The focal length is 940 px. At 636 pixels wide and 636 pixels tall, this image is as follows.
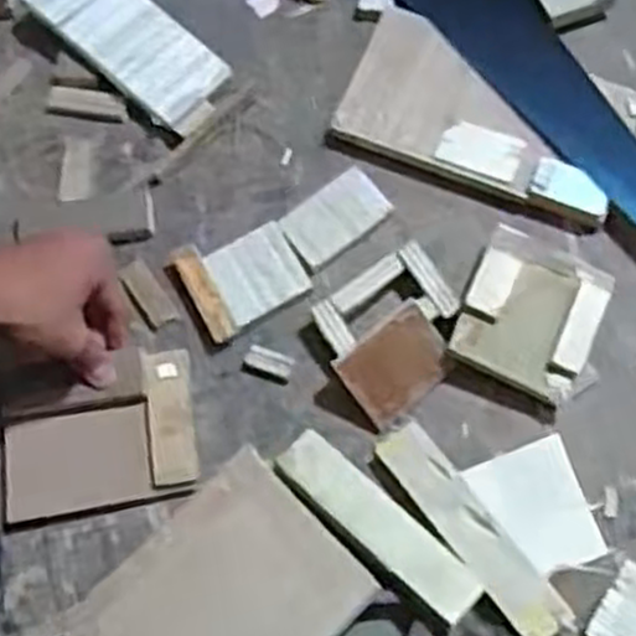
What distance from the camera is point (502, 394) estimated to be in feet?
2.142

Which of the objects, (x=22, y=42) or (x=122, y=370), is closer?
(x=122, y=370)

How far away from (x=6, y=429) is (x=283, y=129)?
295 mm

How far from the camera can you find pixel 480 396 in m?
0.657

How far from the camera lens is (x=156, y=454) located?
0.659m

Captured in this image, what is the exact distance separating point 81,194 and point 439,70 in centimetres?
29.4

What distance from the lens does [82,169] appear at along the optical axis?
739mm

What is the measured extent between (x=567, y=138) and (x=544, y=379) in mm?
193

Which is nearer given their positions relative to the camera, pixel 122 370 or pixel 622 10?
pixel 122 370

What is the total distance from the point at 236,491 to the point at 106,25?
0.381m

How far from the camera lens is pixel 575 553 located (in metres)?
0.624

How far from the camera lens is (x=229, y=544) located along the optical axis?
2.026 ft

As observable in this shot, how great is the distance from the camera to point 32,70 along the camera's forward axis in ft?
2.530

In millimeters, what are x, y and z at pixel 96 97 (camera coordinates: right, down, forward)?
(-176, -177, 758)

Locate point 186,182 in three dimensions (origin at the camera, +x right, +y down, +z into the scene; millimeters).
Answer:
(-100, -105, 728)

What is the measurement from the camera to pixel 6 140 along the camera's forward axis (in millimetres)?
760

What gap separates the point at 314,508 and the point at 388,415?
0.271ft

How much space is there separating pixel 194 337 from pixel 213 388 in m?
0.040

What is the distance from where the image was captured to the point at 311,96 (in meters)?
0.737

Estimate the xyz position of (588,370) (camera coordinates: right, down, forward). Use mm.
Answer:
(191, 36, 650)

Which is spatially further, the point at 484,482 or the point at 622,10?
the point at 622,10
